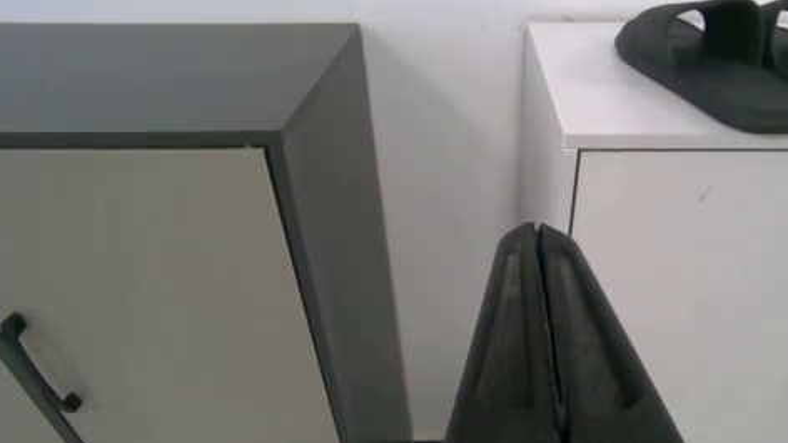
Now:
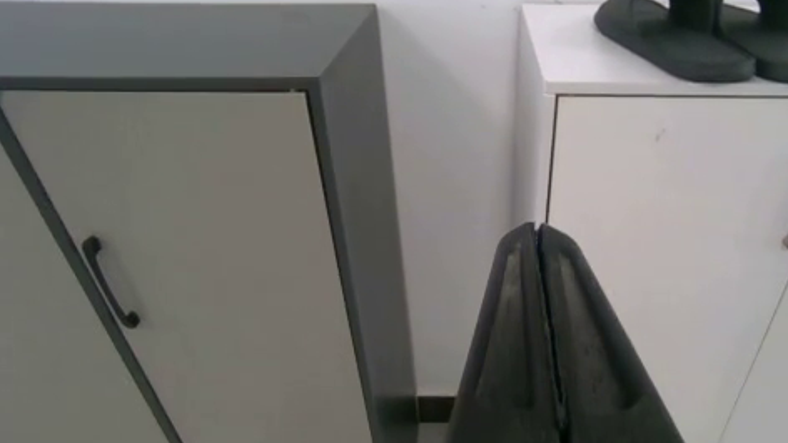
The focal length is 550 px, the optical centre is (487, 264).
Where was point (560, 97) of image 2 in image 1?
[582, 152]
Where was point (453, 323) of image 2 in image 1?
[452, 366]
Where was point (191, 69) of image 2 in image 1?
[119, 120]
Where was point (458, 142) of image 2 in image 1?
[456, 176]
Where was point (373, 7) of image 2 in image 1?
[355, 27]
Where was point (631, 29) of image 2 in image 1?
[666, 61]
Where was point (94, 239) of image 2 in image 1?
[17, 317]
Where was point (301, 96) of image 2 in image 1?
[259, 152]
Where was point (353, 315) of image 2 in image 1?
[332, 394]
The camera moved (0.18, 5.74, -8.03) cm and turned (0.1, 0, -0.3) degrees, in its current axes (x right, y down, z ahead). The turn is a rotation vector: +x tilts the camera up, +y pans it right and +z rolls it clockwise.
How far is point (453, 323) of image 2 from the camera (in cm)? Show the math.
Match in image 1: (452, 366)
Lens distortion: small
Without the rotation = (452, 366) rotated by (-0.1, 0, 0.3) degrees = (451, 367)
Parallax in y = 367 − 323 = 44 px
Pixels from centre = 367 − 264 = 103 px
Depth = (focal length × move down − pixels from centre × move ahead) / parallax = (550 × 5.74 − 103 × (-8.03)) / 44 = (3157 − (-827.09)) / 44 = 3984.09 / 44 = 90.5 cm
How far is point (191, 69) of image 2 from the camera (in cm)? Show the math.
Match in image 1: (119, 120)
Lens distortion: small
Without the rotation = (119, 120) rotated by (-0.1, 0, 0.3) degrees = (120, 119)
Parallax in x = 120 − 191 = -71 px
Pixels from centre = 120 − 487 = -367 px
Depth = (focal length × move right − pixels from centre × move ahead) / parallax = (550 × 0.18 − (-367) × (-8.03)) / (-71) = (99 − 2947.01) / (-71) = -2848.01 / (-71) = 40.1 cm
